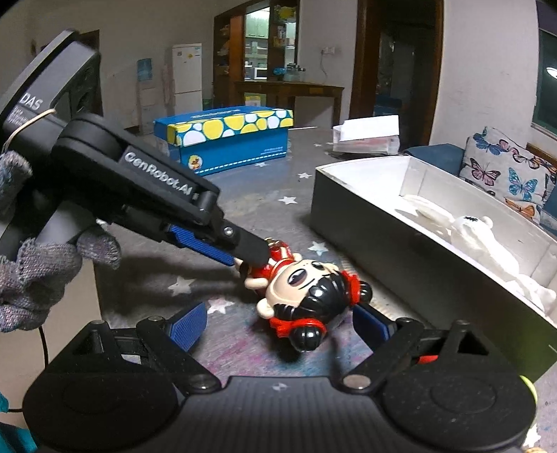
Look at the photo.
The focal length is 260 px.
### For the grey container near (350, 226) and the spot at (340, 363), which is farther from the camera?
grey container near (350, 226)

### depth of the white plush toy near (474, 233)
Use inches.
8.8

### Depth reading at the spot at (475, 145)? Use inches.
49.0

### How far apart, point to point, are the white plush toy near (474, 233) and the grey container near (350, 226)? Use inches.
5.6

### What depth would a depth sensor at the camera report for the spot at (80, 119)? Use inches.
3.3

### I'm trying to tell which is farther from the camera, the spot at (67, 248) or the spot at (204, 167).
spot at (204, 167)

